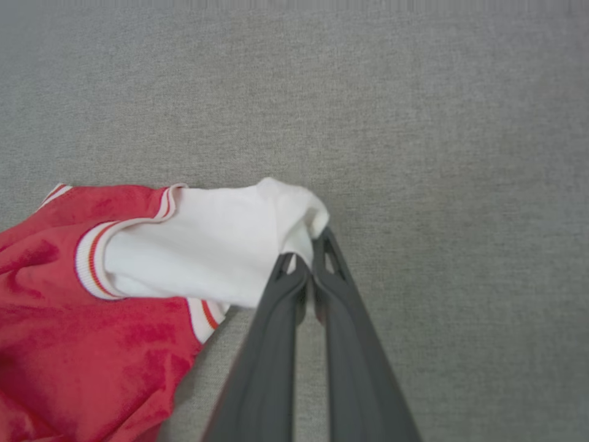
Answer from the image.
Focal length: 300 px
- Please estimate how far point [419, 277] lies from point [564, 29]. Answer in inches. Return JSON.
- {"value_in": 6.6}
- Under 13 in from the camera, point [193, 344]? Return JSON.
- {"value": true}
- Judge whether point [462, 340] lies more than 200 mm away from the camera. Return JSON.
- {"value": false}
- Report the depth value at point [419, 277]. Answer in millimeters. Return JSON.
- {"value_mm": 150}
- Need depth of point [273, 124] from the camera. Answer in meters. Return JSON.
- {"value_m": 0.181}
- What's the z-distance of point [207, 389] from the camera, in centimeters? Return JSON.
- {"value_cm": 16.6}
